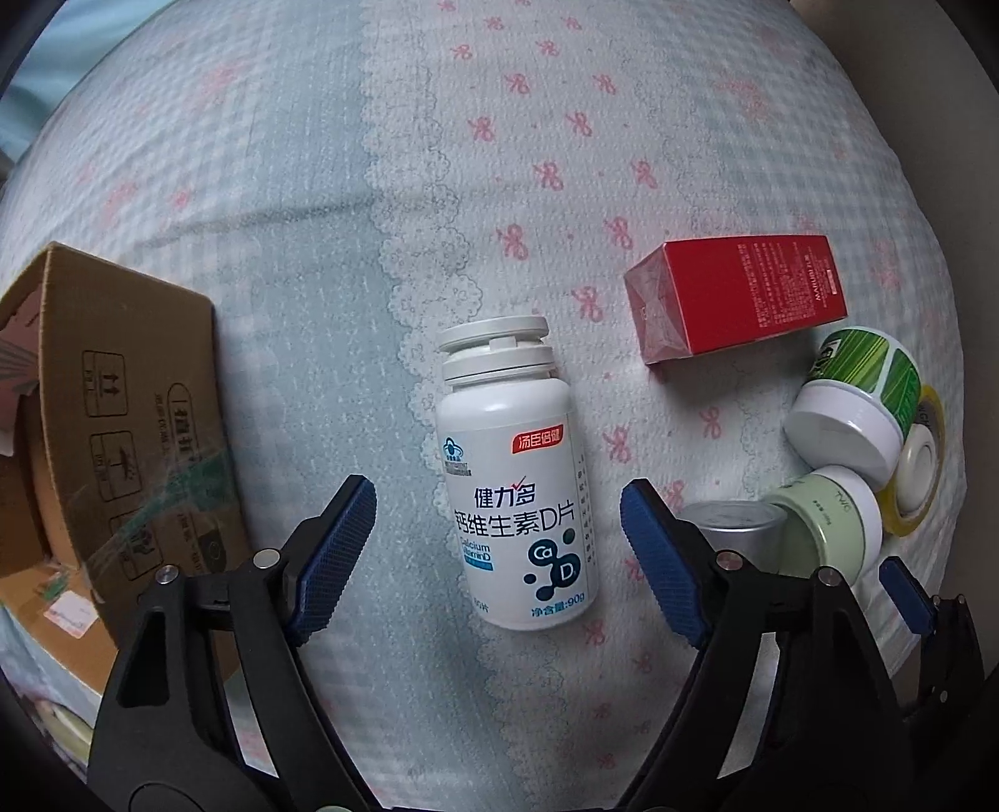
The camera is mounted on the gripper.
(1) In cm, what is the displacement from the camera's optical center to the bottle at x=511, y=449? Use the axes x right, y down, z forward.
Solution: (0.3, 1.9, 10.9)
